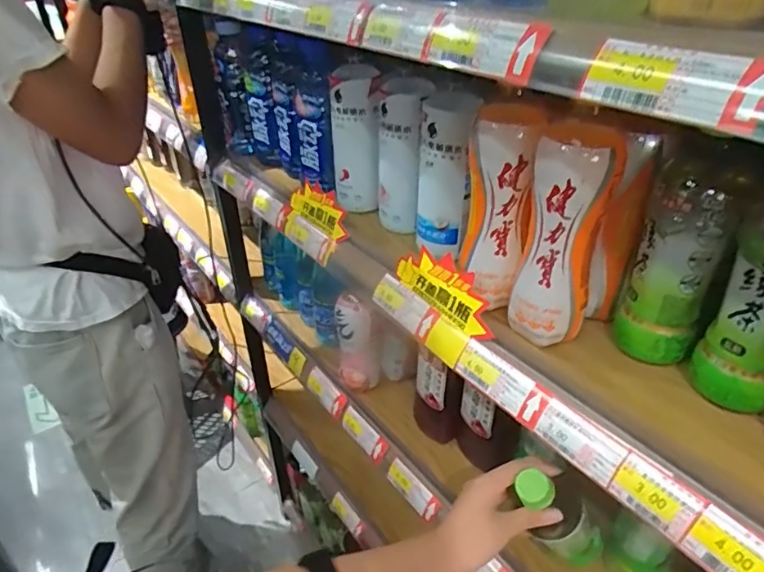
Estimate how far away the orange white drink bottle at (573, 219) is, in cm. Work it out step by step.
Opposite edges: (586, 123), (545, 346)
True size ~ 19.6 cm
Size in pixels = sqrt((586 - 545)**2 + (346 - 123)**2) = 227 px
Focal length ~ 520 px
Distance from the camera = focal length * true size / size in pixels = 520 * 19.6 / 227 = 44.9 cm
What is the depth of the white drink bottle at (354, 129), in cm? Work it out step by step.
Opposite edges: (354, 63), (354, 212)
True size ~ 19.4 cm
Size in pixels = 212 - 63 = 149 px
Distance from the camera = focal length * true size / size in pixels = 520 * 19.4 / 149 = 67.7 cm
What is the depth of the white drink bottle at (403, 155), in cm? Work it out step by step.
Opposite edges: (409, 76), (387, 230)
True size ~ 19.0 cm
Size in pixels = sqrt((409 - 387)**2 + (230 - 76)**2) = 156 px
Distance from the camera = focal length * true size / size in pixels = 520 * 19.0 / 156 = 63.3 cm
